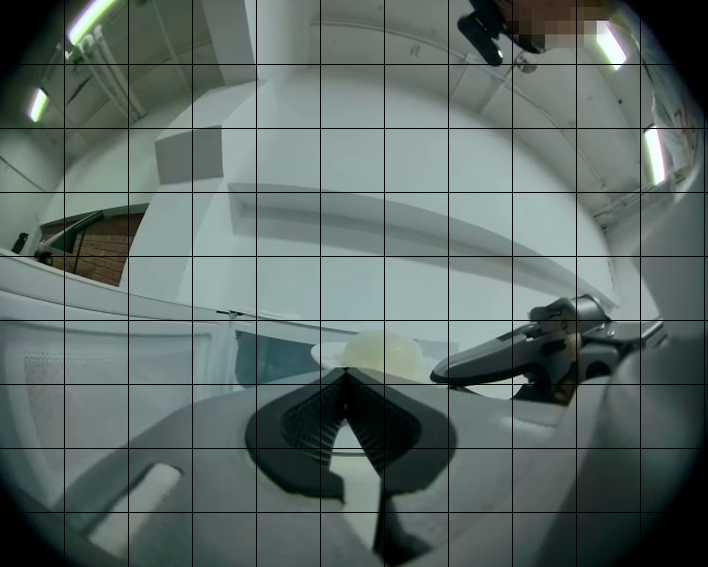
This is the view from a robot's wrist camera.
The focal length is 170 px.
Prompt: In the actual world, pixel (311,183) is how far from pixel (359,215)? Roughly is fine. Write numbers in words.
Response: Two hundred forty-two millimetres

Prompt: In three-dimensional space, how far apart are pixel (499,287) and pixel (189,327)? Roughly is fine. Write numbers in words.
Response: One thousand one hundred ninety-four millimetres

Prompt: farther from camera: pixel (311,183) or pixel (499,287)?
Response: Pixel (499,287)

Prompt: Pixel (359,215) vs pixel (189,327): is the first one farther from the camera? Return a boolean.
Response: True

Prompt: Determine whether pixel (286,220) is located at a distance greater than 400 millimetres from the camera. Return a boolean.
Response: True

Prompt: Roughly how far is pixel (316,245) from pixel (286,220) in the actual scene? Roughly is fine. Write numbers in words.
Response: One hundred eighty-two millimetres

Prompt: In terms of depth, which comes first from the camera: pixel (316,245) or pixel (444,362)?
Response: Pixel (444,362)

